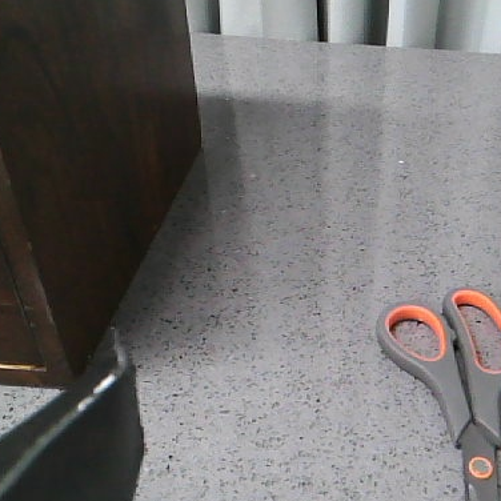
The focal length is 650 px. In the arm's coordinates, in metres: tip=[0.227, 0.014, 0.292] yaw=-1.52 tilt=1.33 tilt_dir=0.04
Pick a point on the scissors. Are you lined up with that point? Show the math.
Scissors: pixel (471, 389)
Where the gripper would land if it went straight down: below the image
Gap right in the image ≈ 0.063 m
Gap up in the image ≈ 0.143 m
Image right, in the arm's axes = (cos(yaw), sin(yaw)) = (cos(-1.52), sin(-1.52)) = (0.051, -0.999)
Image up, in the arm's axes = (-sin(yaw), cos(yaw)) = (0.999, 0.051)
Move = gap right × image right + gap up × image up = 0.063 × (0.051, -0.999) + 0.143 × (0.999, 0.051) = (0.146, -0.056) m
Goal = tip + move = (0.227, 0.014) + (0.146, -0.056) = (0.373, -0.042) m
Length of the move = √(0.146² + (-0.056)²) = 0.156 m
Lined up (within 0.02 m)? 0.156 ≥ 0.02, so no
